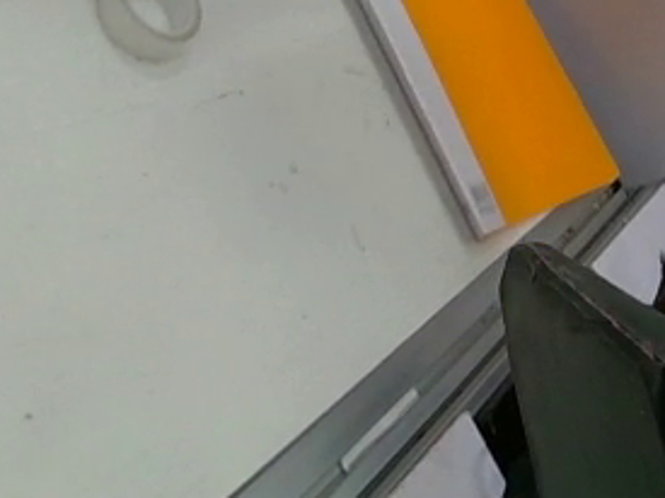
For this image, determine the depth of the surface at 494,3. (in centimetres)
72.1 cm.

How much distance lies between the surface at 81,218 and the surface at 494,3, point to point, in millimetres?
440 mm.

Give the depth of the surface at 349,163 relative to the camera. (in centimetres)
52.9 cm.

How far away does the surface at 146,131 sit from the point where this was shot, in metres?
0.431 m.

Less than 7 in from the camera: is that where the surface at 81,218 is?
Nope.

